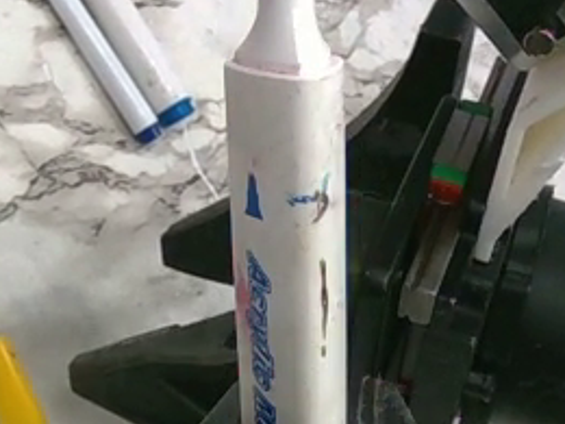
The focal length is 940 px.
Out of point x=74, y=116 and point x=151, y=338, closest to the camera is point x=151, y=338.
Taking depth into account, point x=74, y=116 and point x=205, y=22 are 0.09 m apart.
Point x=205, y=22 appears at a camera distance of 0.40 m.
